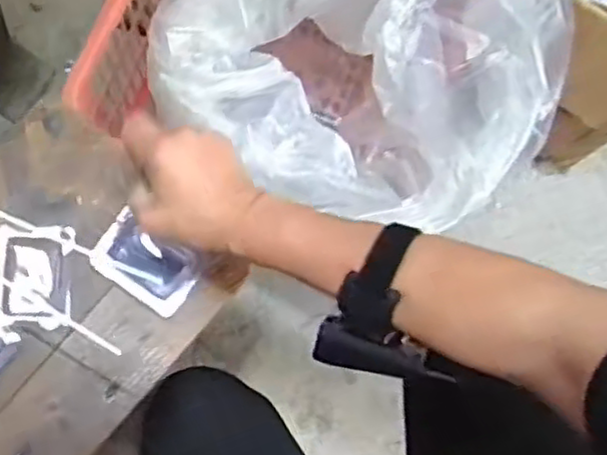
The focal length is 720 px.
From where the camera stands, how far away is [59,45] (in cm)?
116.8

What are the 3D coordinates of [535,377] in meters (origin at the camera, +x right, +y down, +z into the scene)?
(0.122, 0.083, 0.428)

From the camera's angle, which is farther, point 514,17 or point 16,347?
point 514,17

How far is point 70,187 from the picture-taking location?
0.593m

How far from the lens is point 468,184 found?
735 millimetres

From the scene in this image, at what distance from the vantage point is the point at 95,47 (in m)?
0.781

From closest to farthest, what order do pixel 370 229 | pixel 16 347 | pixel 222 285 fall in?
pixel 370 229 < pixel 16 347 < pixel 222 285

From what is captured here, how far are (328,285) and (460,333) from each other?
0.272 feet

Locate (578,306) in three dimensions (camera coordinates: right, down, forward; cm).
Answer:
(14.1, 4.3, 42.6)

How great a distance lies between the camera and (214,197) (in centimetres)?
49.8

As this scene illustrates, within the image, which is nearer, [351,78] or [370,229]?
[370,229]

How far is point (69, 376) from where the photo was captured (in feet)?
1.908

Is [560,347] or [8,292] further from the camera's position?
[8,292]

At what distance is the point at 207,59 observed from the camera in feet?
2.526

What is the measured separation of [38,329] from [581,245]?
1099 mm

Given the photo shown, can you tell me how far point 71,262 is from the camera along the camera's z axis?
22.96 inches

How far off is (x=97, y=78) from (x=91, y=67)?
0.021 meters

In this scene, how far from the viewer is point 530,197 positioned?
138.5 centimetres

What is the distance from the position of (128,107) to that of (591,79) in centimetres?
66.3

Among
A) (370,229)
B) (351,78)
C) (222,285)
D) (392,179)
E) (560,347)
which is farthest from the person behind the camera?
(351,78)

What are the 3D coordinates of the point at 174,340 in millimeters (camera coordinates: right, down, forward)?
(-112, 97, 601)

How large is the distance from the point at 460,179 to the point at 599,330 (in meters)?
0.339

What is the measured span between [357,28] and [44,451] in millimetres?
543
